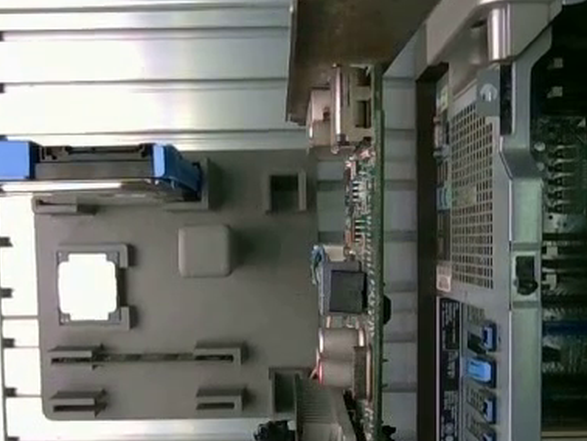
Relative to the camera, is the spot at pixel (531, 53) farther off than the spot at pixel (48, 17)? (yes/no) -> no
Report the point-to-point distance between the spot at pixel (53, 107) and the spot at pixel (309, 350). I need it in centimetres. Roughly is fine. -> It's about 28 centimeters.
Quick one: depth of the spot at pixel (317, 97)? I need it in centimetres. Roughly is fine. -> The spot at pixel (317, 97) sits about 15 centimeters away.
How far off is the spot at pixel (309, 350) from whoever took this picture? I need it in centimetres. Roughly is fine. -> The camera is 47 centimeters from the spot at pixel (309, 350).
